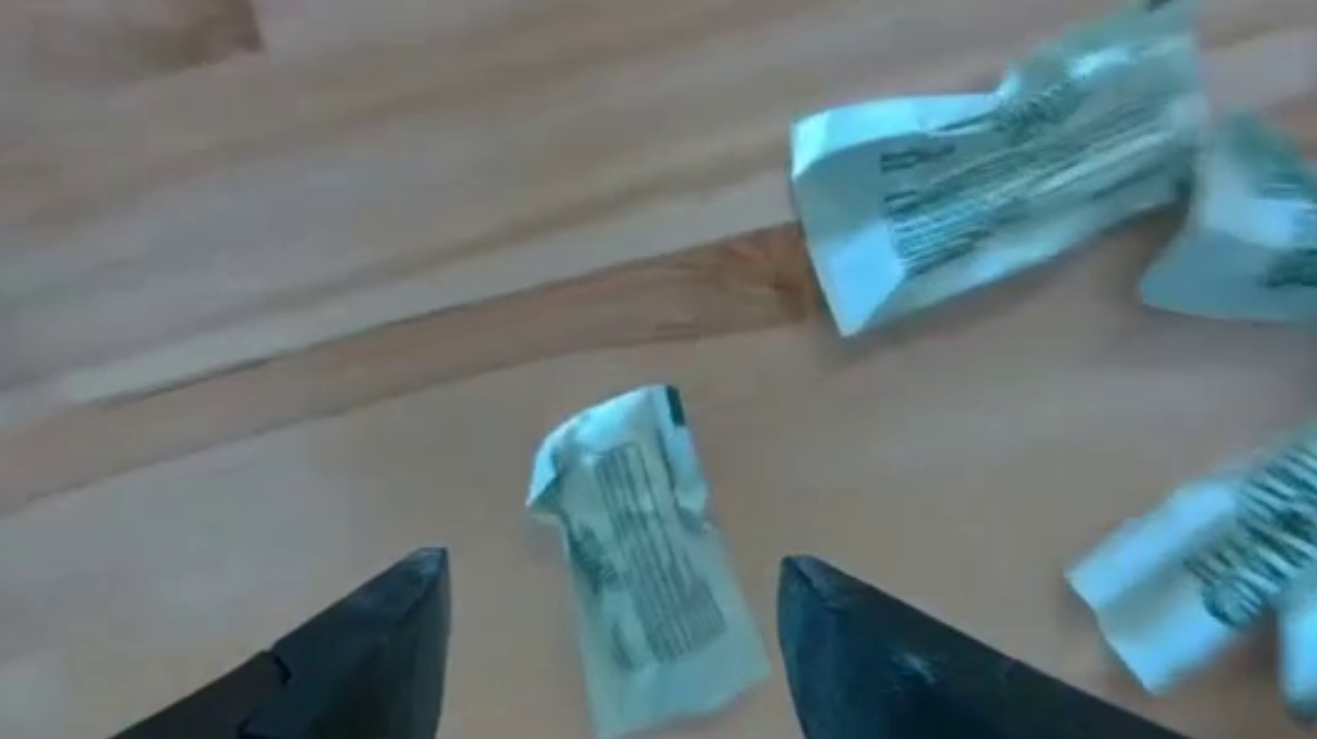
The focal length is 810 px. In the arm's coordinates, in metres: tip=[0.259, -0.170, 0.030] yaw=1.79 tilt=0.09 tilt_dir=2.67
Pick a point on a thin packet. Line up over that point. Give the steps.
Thin packet: at (670, 638)
Going straight down, the gripper lands at: (601, 520)
Offset right in the image ≈ 0.013 m
Offset up in the image ≈ -0.024 m
Image right, in the arm's axes = (cos(yaw), sin(yaw)) = (cos(1.79), sin(1.79)) = (-0.217, 0.976)
Image up, in the arm's axes = (-sin(yaw), cos(yaw)) = (-0.976, -0.217)
Move = offset right · image right + offset up · image up = 0.013 · (-0.217, 0.976) + (-0.024) · (-0.976, -0.217) = (0.021, 0.018) m
Target = tip + move = (0.259, -0.170) + (0.021, 0.018) = (0.280, -0.152) m
Distance to move = √(0.021² + 0.018²) = 0.028 m
Lined up already (within 0.02 m)? 0.028 ≥ 0.02, so no
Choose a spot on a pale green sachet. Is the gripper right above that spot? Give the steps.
Pale green sachet: at (1251, 264)
Going straight down, the gripper lands at: (601, 520)
Offset right in the image ≈ 0.095 m
Offset up in the image ≈ 0.042 m
Image right, in the arm's axes = (cos(yaw), sin(yaw)) = (cos(1.79), sin(1.79)) = (-0.217, 0.976)
Image up, in the arm's axes = (-sin(yaw), cos(yaw)) = (-0.976, -0.217)
Move = offset right · image right + offset up · image up = 0.095 · (-0.217, 0.976) + 0.042 · (-0.976, -0.217) = (-0.062, 0.084) m
Target = tip + move = (0.259, -0.170) + (-0.062, 0.084) = (0.197, -0.086) m
Distance to move = √((-0.062)² + 0.084²) = 0.104 m
Lined up (within 0.02 m)? 0.104 ≥ 0.02, so no
